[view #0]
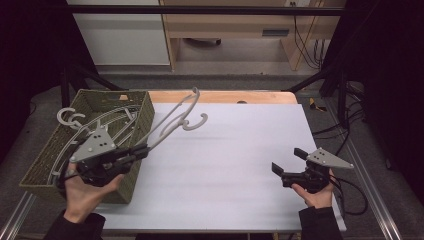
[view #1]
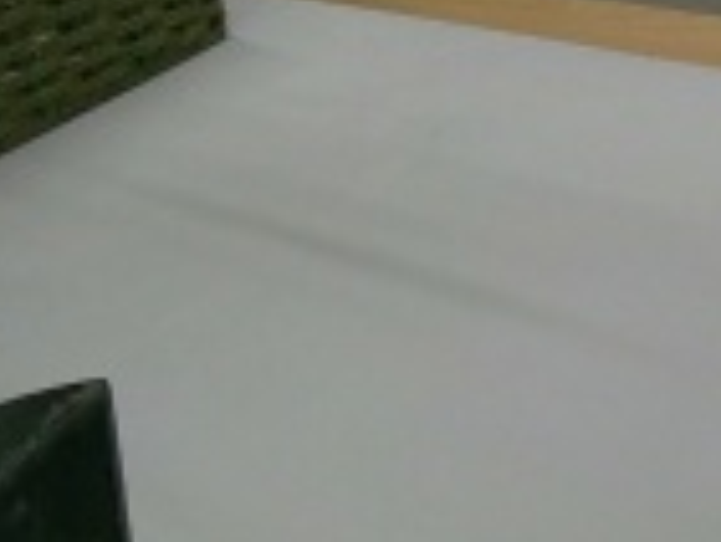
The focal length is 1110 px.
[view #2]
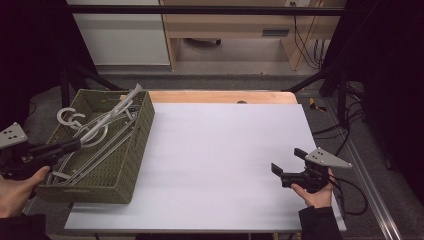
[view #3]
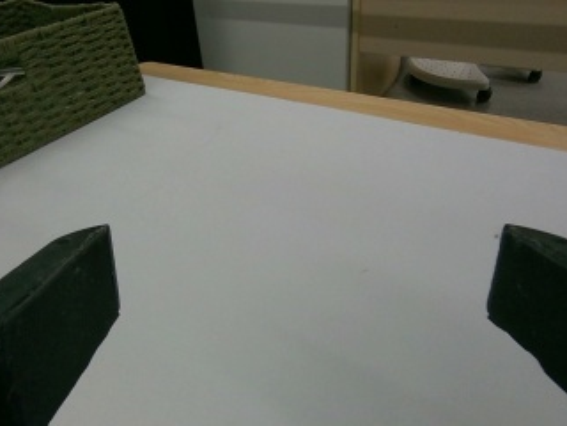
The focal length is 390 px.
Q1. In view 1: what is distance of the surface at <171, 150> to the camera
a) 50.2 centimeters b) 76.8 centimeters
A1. a) 50.2 centimeters

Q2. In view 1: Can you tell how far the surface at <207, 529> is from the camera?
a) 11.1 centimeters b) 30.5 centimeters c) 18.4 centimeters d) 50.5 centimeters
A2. b) 30.5 centimeters

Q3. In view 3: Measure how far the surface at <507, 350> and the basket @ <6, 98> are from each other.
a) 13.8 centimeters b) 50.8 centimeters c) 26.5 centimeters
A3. b) 50.8 centimeters

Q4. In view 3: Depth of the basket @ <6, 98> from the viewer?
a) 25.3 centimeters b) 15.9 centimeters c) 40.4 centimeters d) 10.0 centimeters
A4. c) 40.4 centimeters

